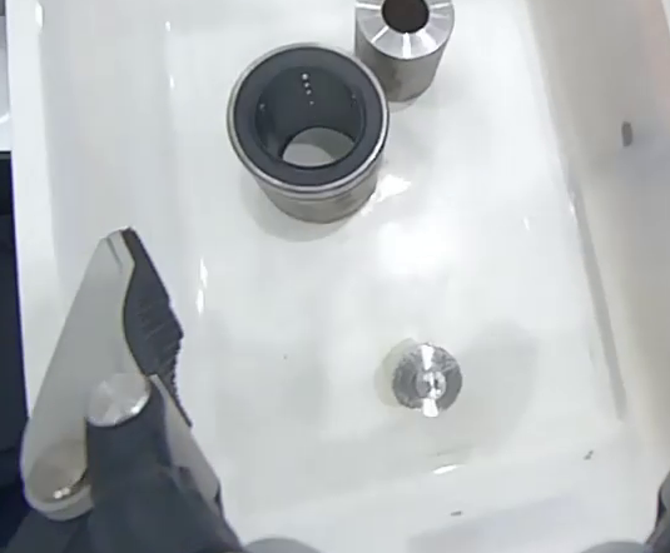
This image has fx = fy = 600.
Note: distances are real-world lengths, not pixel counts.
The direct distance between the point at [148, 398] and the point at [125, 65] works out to 0.212 m.
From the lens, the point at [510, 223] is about 0.261 m away.
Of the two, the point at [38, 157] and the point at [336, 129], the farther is the point at [336, 129].
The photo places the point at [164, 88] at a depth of 0.269 m.
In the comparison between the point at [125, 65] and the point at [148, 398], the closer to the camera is the point at [148, 398].
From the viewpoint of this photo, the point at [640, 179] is 0.207 m away.
